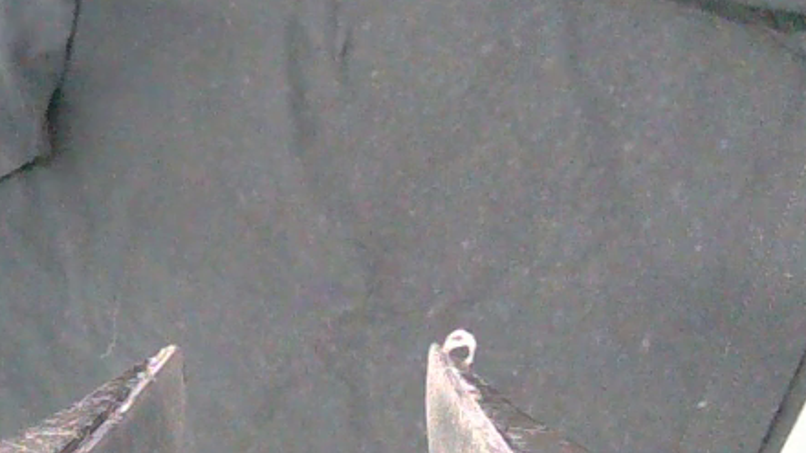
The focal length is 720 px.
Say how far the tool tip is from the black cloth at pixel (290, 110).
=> about 20.4 centimeters
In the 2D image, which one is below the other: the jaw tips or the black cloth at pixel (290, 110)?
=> the jaw tips
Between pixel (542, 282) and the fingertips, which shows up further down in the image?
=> the fingertips
